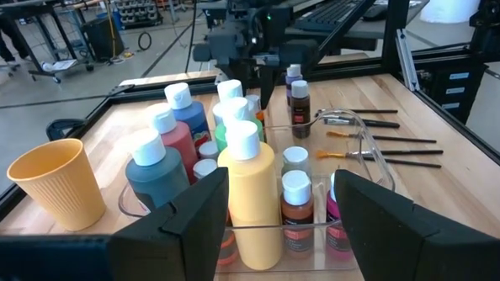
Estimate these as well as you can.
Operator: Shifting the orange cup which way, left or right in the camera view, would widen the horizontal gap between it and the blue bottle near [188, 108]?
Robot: left
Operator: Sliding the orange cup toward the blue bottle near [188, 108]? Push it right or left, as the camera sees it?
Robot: right
